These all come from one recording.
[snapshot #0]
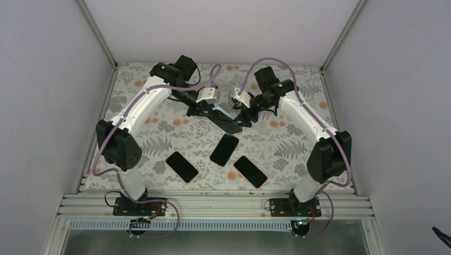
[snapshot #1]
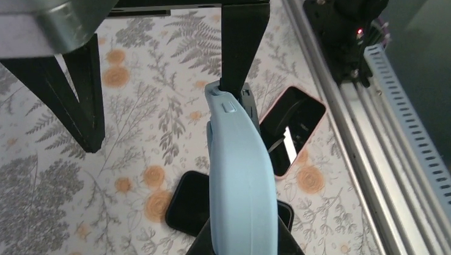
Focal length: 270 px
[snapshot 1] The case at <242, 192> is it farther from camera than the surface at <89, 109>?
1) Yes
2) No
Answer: 2
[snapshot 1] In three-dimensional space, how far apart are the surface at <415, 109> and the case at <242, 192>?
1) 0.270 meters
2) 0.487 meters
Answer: 2
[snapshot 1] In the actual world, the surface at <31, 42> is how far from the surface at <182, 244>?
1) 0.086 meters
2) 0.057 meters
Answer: 2
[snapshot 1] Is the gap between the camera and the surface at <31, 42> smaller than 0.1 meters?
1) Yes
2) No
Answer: 1
